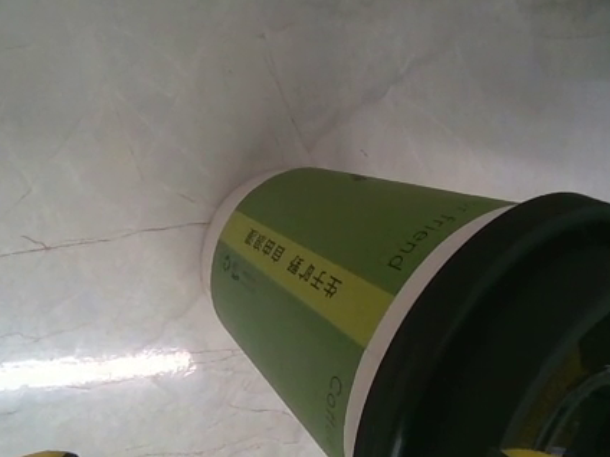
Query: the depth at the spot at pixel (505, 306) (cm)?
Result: 10.4 cm.
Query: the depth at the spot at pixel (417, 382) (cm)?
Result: 10.0 cm.
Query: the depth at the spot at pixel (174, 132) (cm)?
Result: 17.2 cm.
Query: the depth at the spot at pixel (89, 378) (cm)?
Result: 17.8 cm.
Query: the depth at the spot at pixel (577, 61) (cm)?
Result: 27.4 cm.
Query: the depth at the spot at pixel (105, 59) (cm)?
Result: 15.6 cm.
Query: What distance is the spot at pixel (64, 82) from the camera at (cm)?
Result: 15.1 cm.
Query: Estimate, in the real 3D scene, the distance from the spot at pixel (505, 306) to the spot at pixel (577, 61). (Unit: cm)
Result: 21.3 cm.
